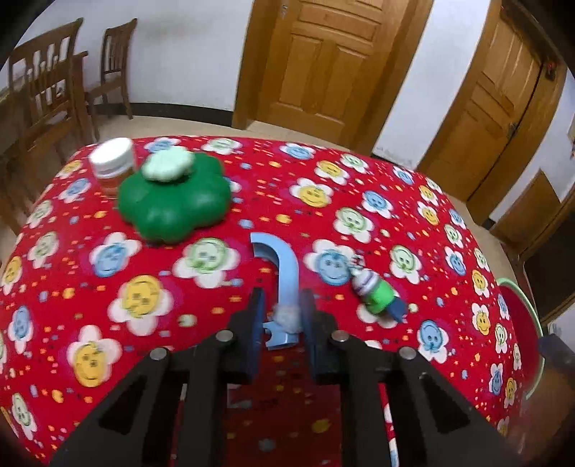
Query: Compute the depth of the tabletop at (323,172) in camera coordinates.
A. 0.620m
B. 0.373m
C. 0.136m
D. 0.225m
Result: D. 0.225m
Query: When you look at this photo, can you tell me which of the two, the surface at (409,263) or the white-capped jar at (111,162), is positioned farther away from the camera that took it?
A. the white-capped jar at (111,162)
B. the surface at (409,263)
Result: B. the surface at (409,263)
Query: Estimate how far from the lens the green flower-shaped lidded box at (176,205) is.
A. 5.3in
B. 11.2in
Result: A. 5.3in
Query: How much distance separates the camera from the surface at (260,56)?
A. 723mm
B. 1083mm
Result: B. 1083mm
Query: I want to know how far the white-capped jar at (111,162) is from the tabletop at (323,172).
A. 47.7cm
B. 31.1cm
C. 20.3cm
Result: C. 20.3cm
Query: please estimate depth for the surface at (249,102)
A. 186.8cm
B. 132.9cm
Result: B. 132.9cm
